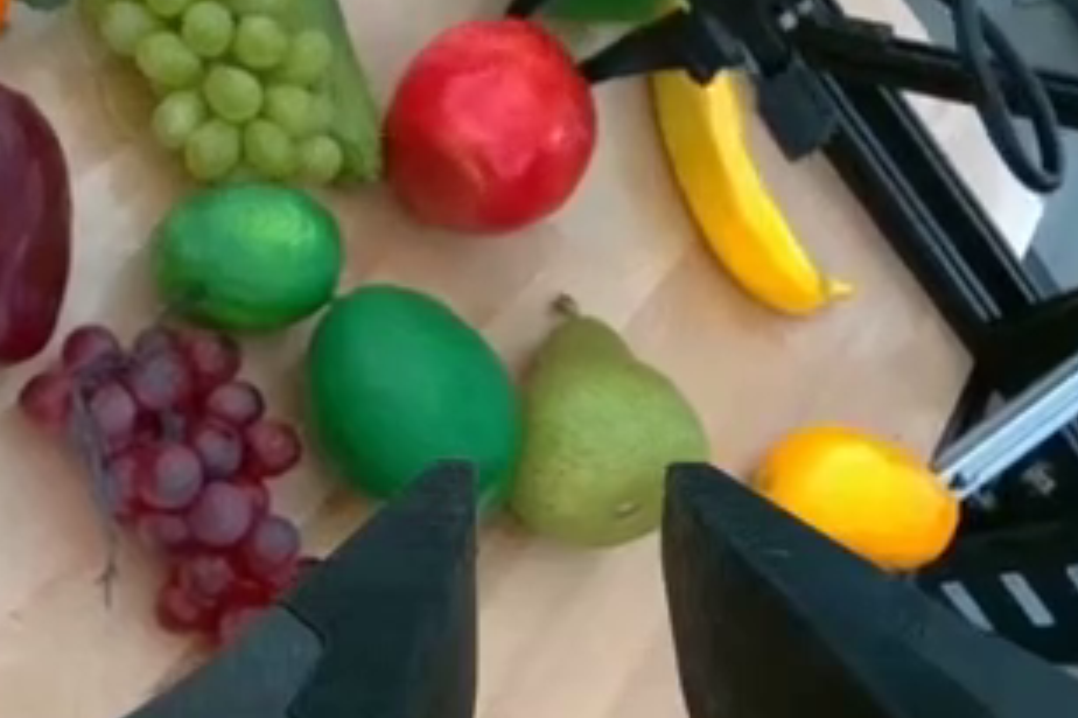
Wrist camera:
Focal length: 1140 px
If the red fruit located at (495, 124) and the yellow banana were packed in a box in reverse order from how the photo shows them, which side would the red fruit located at (495, 124) be on, right or left? -> right
If the yellow banana tows the red fruit located at (495, 124) behind it, which way is the pair heading in the image, right or left? -> right
